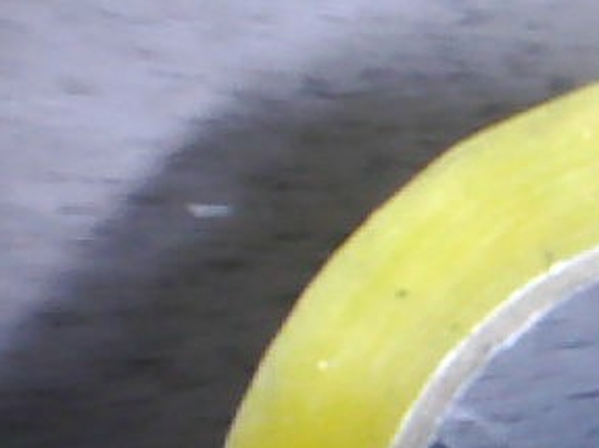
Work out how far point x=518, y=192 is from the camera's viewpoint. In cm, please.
Looks like 9.2 centimetres.
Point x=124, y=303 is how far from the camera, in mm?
Roughly 154 millimetres from the viewpoint.
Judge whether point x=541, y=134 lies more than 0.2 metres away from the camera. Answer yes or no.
No.
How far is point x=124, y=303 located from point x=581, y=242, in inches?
The distance is about 3.2 inches.
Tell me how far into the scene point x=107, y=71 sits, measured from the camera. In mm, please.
Roughly 155 millimetres.
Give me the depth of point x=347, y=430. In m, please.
It's 0.092 metres away.
